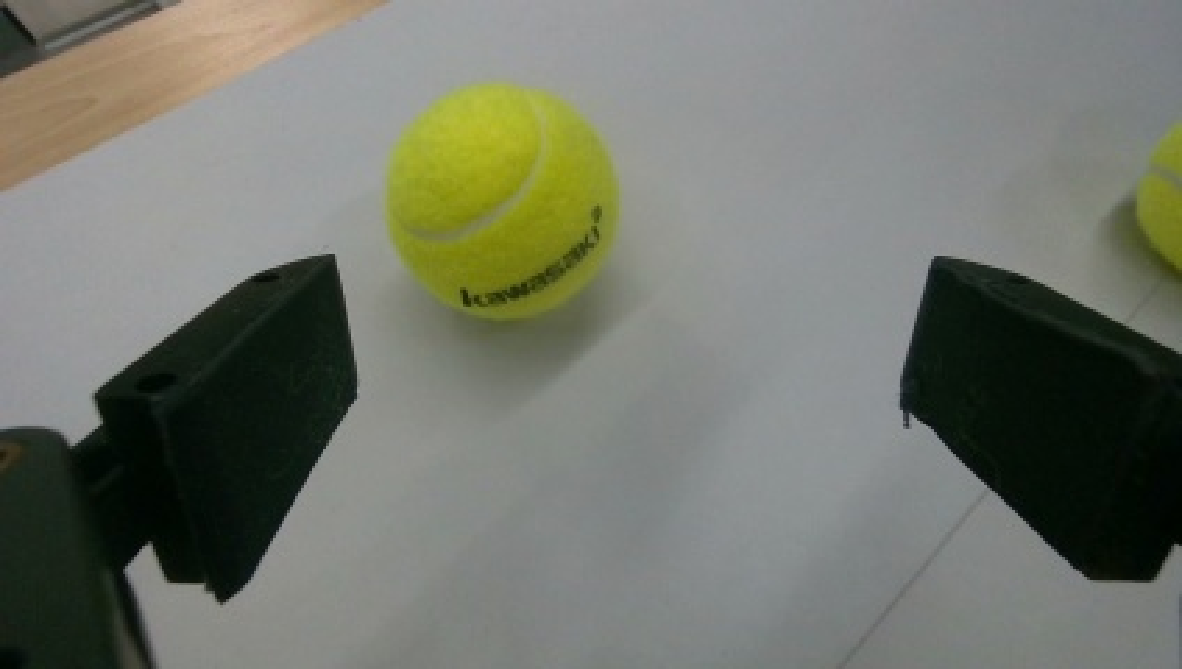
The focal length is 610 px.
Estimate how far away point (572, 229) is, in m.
0.154
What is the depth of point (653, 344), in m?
0.192
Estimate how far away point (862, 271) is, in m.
0.205
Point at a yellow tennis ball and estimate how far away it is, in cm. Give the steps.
Location: (503, 202)
Endpoints: (503, 85), (503, 319)
Apparent size = 319 - 85 = 234 px
Actual size ~ 6.1 cm
Distance = focal length * actual size / apparent size = 610 * 6.1 / 234 = 15.9 cm
